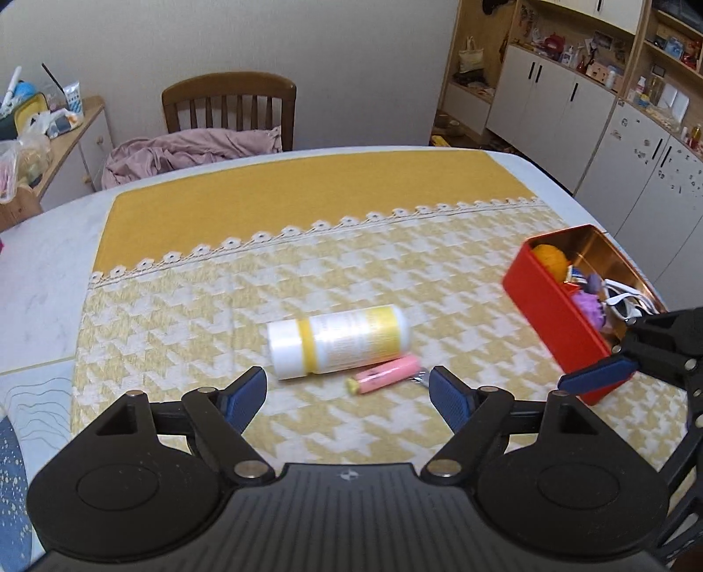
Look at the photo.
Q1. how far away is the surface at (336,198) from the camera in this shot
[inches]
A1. Its depth is about 16.6 in.

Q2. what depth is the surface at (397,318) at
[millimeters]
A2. The surface at (397,318) sits about 254 mm away.

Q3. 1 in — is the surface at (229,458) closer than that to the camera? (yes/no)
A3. No

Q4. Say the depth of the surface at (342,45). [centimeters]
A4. Its depth is about 90.9 cm.

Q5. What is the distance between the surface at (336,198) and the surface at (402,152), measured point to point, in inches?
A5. About 7.8 in.

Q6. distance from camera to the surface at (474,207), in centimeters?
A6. Somewhere near 44.9 cm.

